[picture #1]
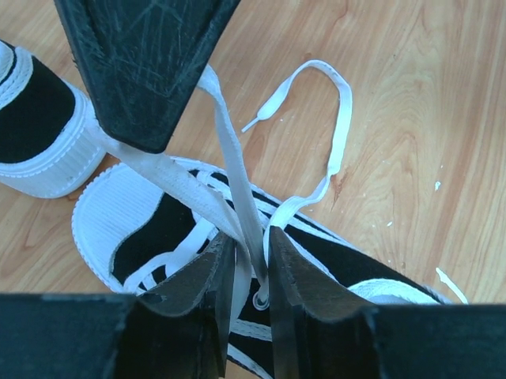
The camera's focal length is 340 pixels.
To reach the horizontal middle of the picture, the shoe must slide right.
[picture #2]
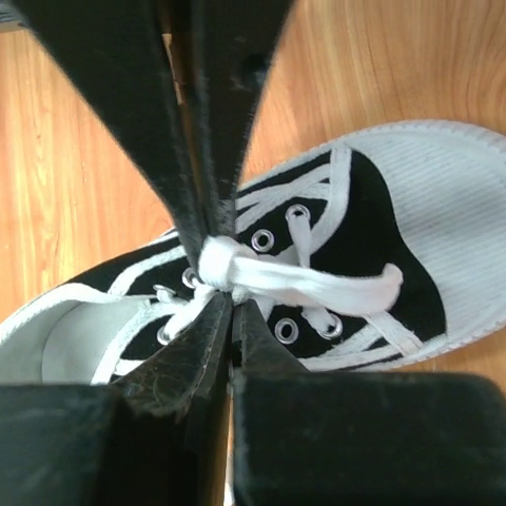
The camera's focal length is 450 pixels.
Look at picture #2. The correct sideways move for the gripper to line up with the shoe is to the right.
